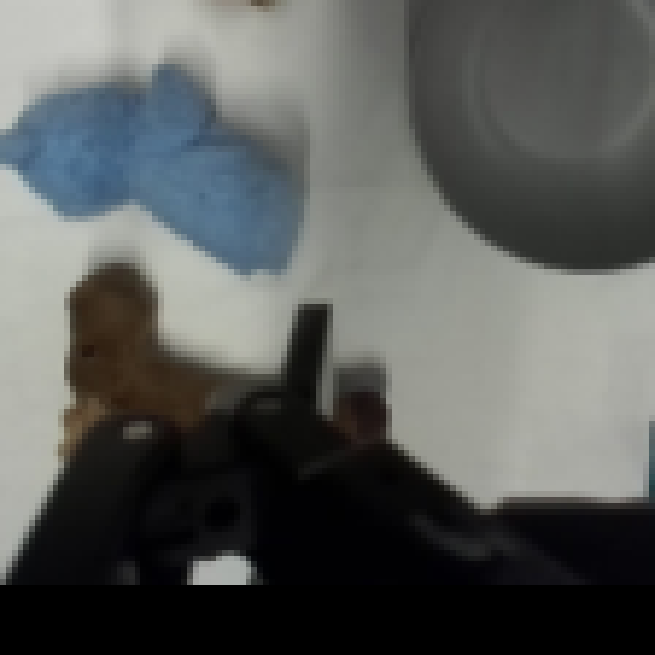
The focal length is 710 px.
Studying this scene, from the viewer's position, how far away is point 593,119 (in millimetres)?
350

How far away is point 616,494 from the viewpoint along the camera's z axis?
0.45 meters

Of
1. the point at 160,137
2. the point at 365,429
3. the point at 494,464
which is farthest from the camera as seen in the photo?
the point at 494,464

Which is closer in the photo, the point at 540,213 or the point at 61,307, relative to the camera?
the point at 540,213

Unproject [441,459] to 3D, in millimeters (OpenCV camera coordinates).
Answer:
(72, 81, 451)

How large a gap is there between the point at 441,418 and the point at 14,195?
27.5cm

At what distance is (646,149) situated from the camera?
1.141 feet

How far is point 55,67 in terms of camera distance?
367 millimetres

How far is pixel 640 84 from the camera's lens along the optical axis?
33.9 centimetres

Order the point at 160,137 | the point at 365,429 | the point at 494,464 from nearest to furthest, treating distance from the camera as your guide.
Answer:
the point at 160,137
the point at 365,429
the point at 494,464

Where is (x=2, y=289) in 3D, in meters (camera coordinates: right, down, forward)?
(-0.183, -0.023, 0.424)

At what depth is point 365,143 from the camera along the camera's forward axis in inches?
14.58

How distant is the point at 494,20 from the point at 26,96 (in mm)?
246

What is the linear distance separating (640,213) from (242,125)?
0.695 ft

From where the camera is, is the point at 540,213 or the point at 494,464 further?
the point at 494,464

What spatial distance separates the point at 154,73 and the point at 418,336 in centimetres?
20.3

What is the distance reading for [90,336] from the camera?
0.38 meters

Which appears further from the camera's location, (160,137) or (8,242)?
(8,242)

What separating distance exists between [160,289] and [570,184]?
0.775 ft

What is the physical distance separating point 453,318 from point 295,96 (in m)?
0.15

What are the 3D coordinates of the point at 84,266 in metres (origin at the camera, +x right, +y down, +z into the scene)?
(-0.136, -0.036, 0.414)

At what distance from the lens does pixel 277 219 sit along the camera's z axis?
0.33 meters

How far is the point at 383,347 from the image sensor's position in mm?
422
